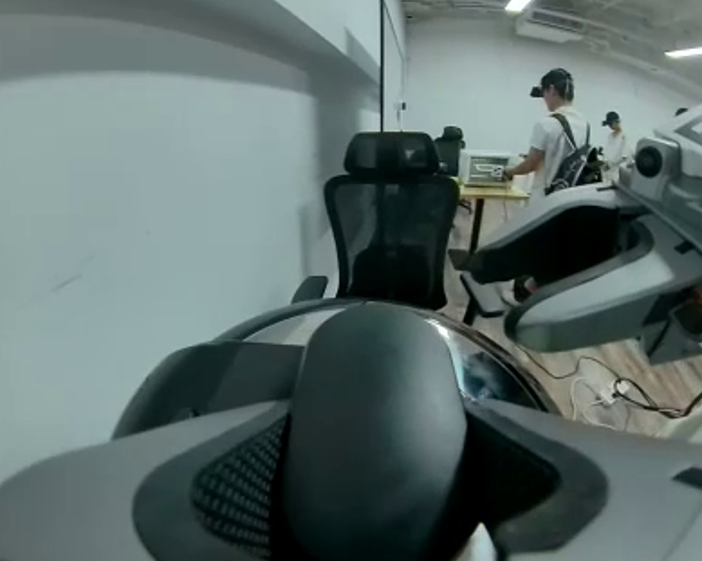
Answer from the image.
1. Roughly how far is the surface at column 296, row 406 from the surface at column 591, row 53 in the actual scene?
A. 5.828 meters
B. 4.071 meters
A
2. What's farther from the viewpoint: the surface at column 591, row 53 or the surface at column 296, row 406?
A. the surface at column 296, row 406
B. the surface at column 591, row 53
B
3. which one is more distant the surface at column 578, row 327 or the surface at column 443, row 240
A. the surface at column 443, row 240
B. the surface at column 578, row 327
A
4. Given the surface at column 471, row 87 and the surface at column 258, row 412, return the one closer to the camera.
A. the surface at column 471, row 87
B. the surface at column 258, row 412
B
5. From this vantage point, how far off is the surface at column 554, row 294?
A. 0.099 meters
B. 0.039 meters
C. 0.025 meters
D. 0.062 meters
A
